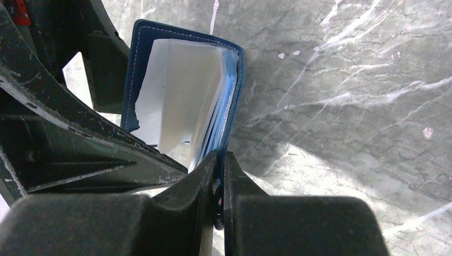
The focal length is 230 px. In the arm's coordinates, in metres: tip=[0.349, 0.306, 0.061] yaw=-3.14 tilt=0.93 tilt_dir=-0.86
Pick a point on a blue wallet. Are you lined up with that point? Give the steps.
Blue wallet: at (150, 31)
Spot straight below the gripper: (262, 141)
Offset right in the picture ~ -0.050 m
Offset up in the picture ~ 0.079 m
Picture right, in the arm's axes = (cos(yaw), sin(yaw)) = (cos(-3.14), sin(-3.14)) = (-1.000, -0.002)
Picture up, in the arm's axes = (-sin(yaw), cos(yaw)) = (0.002, -1.000)
Move = offset right * picture right + offset up * picture up = -0.050 * (-1.000, -0.002) + 0.079 * (0.002, -1.000) = (0.050, -0.079) m
New position = tip + move = (0.349, 0.306) + (0.050, -0.079) = (0.399, 0.227) m
Distance to move = sqrt(0.050**2 + (-0.079)**2) = 0.093 m
Lined up (within 0.02 m)? 0.093 >= 0.02, so no
